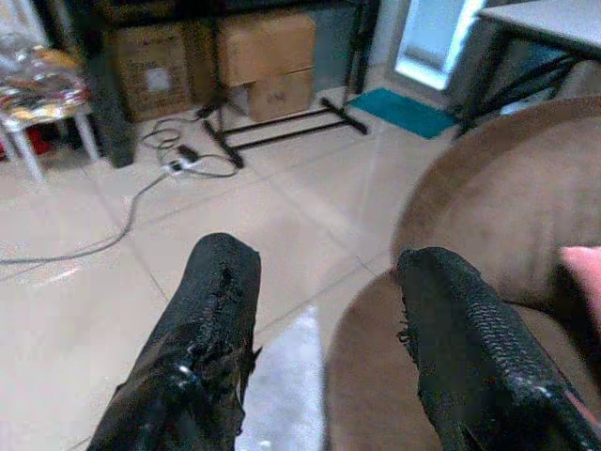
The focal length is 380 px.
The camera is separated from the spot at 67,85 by 1.197 m.
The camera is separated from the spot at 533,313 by 0.631 m.
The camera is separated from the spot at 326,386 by 0.579 m.
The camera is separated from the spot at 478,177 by 0.542 m.
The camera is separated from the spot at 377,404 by 0.511 m.
